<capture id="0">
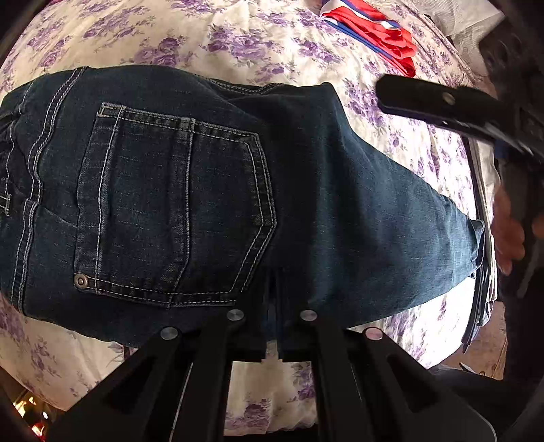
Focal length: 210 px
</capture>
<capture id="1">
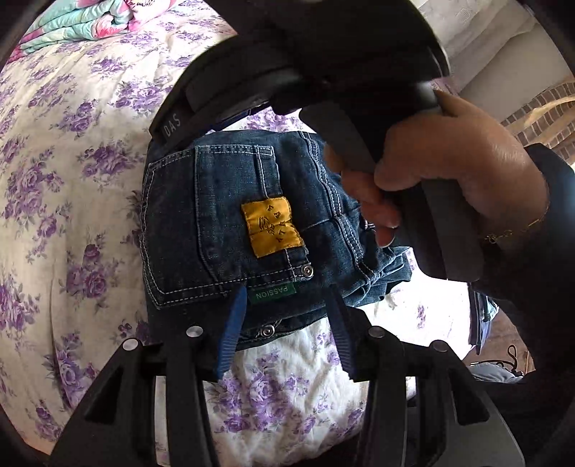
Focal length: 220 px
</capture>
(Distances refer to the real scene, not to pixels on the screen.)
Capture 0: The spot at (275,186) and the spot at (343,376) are 10.0 cm apart.
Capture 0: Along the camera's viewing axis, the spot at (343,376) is 4.5 cm out.
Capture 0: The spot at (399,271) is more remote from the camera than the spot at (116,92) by 6.6 cm.
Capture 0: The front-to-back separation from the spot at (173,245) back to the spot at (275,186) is 2.0 cm.
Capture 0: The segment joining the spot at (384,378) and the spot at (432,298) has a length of 24.2 cm.
